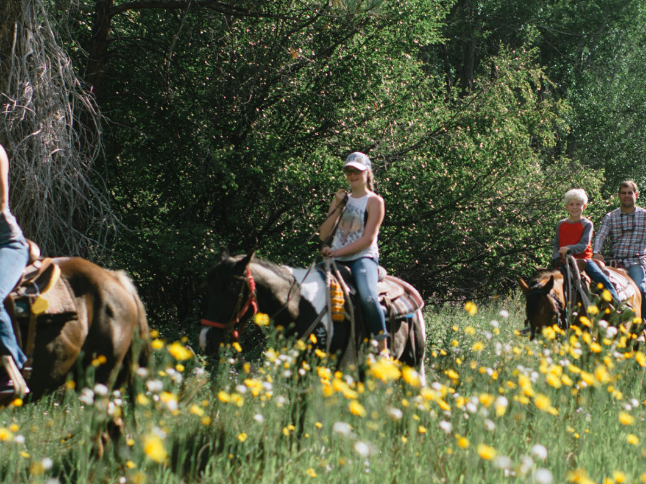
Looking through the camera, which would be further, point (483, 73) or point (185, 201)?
point (483, 73)

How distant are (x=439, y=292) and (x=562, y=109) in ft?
12.7

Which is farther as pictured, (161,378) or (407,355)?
(407,355)

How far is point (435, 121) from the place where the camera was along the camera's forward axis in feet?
43.1

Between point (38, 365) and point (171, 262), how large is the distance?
6.20 metres

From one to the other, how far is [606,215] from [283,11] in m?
5.07

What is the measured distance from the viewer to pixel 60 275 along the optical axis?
228 inches

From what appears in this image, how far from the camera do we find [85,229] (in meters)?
10.1

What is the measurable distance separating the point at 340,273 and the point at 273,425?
10.5 feet

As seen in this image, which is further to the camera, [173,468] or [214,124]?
[214,124]

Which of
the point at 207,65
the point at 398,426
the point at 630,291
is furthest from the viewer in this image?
the point at 207,65

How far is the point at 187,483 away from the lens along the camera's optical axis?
4.66 m

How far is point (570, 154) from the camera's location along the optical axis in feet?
81.6

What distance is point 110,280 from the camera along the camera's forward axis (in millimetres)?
6008

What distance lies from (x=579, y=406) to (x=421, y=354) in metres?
2.34

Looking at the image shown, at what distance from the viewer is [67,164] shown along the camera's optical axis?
365 inches

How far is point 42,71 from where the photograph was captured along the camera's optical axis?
905 centimetres

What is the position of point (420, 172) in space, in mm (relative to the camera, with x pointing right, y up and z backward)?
(1488, 1044, -12831)

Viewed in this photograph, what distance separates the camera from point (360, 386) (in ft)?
13.7

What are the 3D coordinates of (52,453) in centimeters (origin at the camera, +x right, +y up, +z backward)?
(-146, -116, -484)

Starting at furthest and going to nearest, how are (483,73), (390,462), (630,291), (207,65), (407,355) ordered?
(483,73) > (207,65) > (630,291) > (407,355) > (390,462)

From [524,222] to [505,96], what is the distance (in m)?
2.22

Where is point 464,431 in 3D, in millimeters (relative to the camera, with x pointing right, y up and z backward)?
(761, -1018, -4490)
